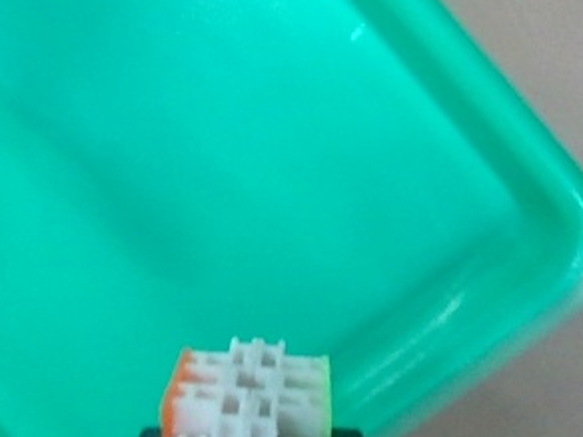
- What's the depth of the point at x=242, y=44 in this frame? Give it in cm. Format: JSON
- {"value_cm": 25.2}
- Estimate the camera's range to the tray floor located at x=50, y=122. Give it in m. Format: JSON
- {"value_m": 0.270}
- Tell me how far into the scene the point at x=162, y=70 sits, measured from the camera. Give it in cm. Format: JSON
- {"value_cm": 25.9}
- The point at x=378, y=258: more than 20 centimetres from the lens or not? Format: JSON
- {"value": true}
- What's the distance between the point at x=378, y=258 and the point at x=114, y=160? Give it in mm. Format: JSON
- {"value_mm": 98}
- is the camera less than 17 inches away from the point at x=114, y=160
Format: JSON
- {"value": true}
